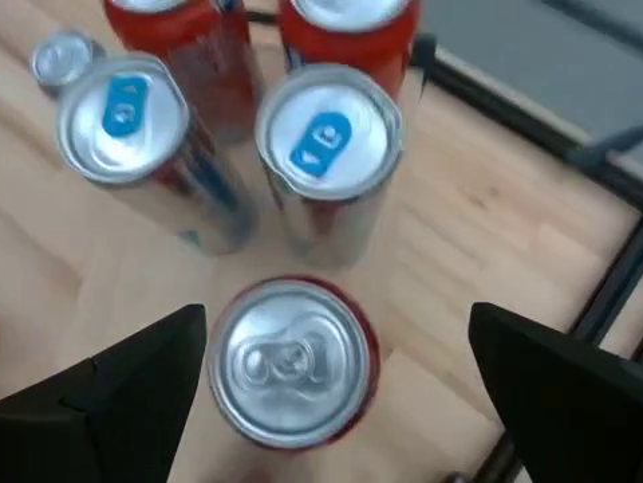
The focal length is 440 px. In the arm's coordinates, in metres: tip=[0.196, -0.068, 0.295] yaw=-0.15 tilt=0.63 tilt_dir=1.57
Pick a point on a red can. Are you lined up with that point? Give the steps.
Red can: at (290, 376)
Spot straight below the gripper: (345, 329)
Error right in the picture ≈ -0.019 m
Error up in the picture ≈ -0.015 m
Picture right, in the arm's axes = (cos(yaw), sin(yaw)) = (cos(-0.15), sin(-0.15)) = (0.989, -0.149)
Picture up, in the arm's axes = (-sin(yaw), cos(yaw)) = (0.149, 0.989)
Move = error right × picture right + error up × picture up = -0.019 × (0.989, -0.149) + (-0.015) × (0.149, 0.989) = (-0.021, -0.012) m
New position = tip + move = (0.196, -0.068) + (-0.021, -0.012) = (0.175, -0.080) m
Distance to move = √((-0.021)² + (-0.012)²) = 0.024 m
Lined up (within 0.02 m)? 0.024 ≥ 0.02, so no
